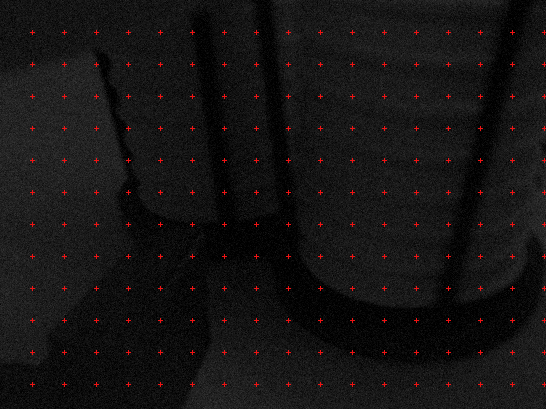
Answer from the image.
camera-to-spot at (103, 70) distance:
10.4 inches
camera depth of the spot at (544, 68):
6.3 inches
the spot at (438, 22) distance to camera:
5.8 inches
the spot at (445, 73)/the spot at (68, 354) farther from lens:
the spot at (445, 73)
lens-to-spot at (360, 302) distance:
7.9 inches
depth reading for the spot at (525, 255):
8.5 inches
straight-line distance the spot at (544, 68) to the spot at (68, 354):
5.9 inches
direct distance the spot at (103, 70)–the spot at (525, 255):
7.6 inches
